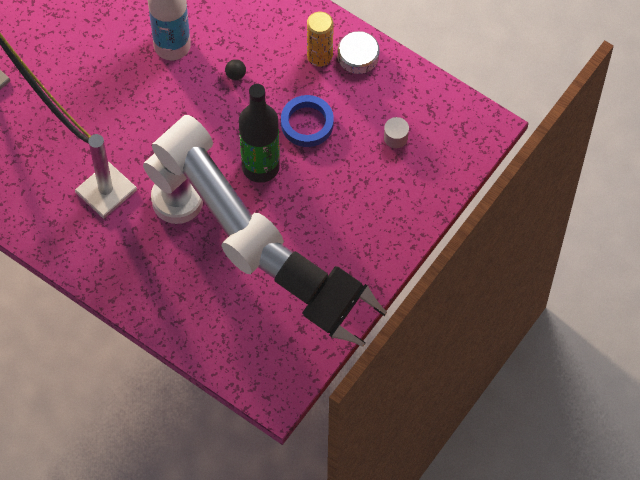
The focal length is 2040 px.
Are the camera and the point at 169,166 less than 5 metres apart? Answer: Yes.
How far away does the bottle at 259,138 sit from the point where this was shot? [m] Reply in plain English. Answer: From the viewpoint of this photo, the bottle at 259,138 is 3.89 metres away.
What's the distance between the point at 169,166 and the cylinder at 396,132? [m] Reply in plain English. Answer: The point at 169,166 and the cylinder at 396,132 sit about 0.52 metres from each other.
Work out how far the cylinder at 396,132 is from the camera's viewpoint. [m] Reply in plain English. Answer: The distance between the camera and the cylinder at 396,132 comes out to 4.06 metres.
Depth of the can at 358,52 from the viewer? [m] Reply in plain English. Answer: From the viewpoint of this photo, the can at 358,52 is 4.14 metres away.
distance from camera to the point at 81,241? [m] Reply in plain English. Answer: From the lens, the point at 81,241 is about 4.00 metres away.
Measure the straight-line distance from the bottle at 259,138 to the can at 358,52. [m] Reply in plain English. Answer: The distance separating the bottle at 259,138 and the can at 358,52 is roughly 0.37 metres.
